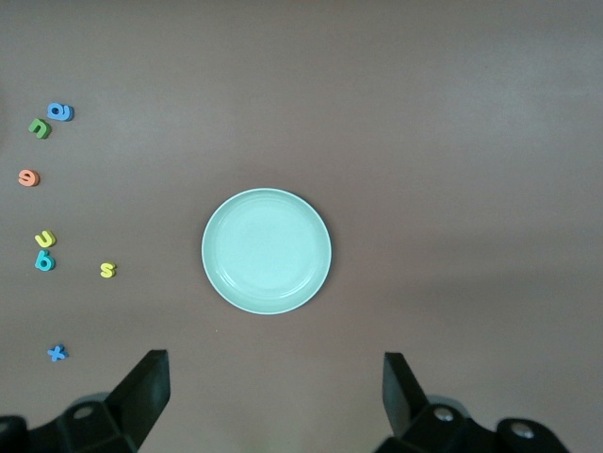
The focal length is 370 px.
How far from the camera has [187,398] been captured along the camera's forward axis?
0.632m

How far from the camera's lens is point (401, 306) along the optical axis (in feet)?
1.945

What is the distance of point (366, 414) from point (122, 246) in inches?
19.72

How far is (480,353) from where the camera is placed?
0.603 metres

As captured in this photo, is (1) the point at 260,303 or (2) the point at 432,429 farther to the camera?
(1) the point at 260,303

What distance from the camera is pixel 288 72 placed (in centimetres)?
53.7

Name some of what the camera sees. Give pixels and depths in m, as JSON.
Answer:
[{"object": "green plate", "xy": [268, 250], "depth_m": 0.578}]

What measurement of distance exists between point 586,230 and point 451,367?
0.304 metres

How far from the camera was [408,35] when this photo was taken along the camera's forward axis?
0.524 m

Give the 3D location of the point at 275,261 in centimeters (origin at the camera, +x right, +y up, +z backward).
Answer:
(-4.5, -5.4, -58.1)

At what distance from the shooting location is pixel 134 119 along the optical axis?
1.817 feet

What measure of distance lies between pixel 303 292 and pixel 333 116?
0.897 ft

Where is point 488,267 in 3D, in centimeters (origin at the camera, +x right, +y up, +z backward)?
(29.5, -6.3, -57.9)

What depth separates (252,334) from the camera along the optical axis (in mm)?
609

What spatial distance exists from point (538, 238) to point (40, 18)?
825mm

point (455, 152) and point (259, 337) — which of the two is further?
point (259, 337)

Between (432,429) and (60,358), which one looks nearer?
(432,429)

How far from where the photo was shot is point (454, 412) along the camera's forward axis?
104 mm
